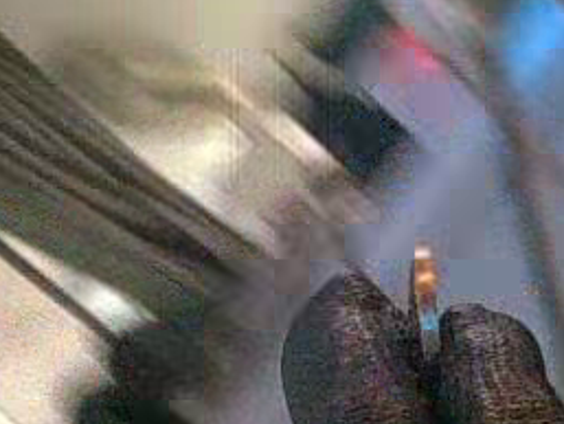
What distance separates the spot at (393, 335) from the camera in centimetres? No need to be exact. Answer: 9
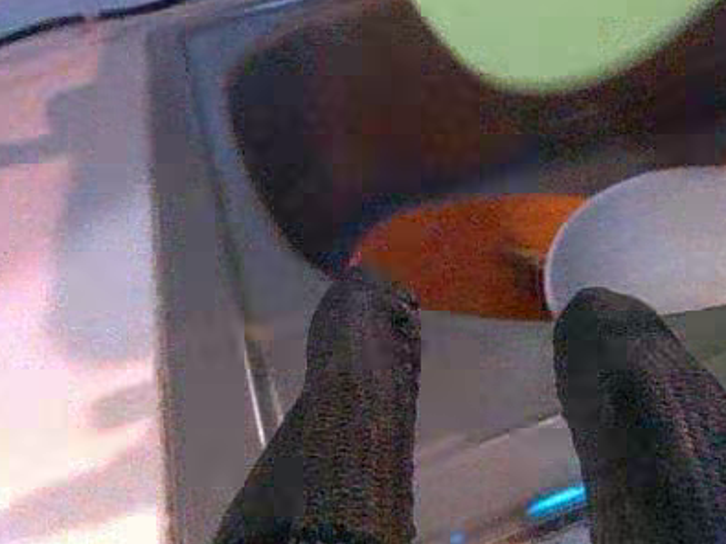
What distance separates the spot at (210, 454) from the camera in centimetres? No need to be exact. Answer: 16
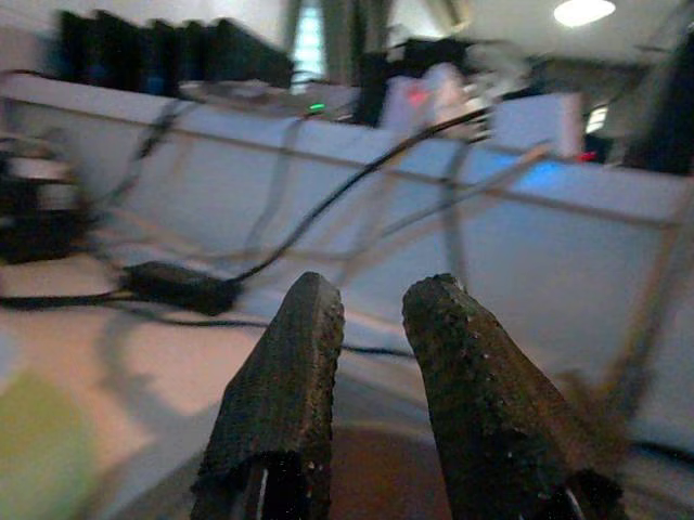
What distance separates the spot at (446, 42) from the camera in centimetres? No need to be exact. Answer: 44
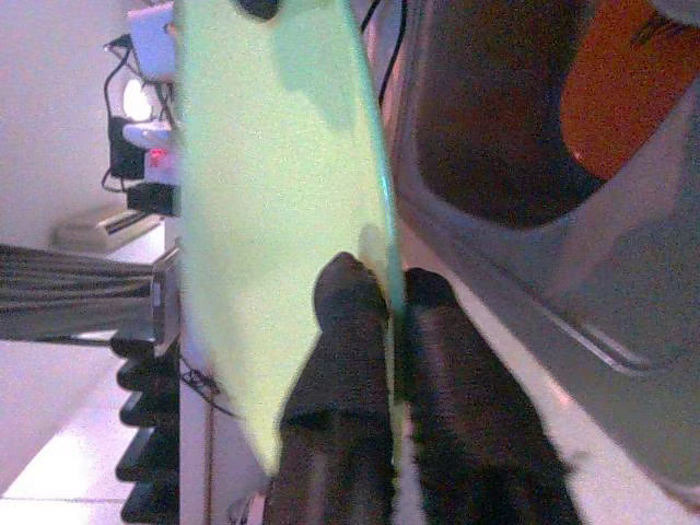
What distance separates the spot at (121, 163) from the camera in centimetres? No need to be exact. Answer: 54
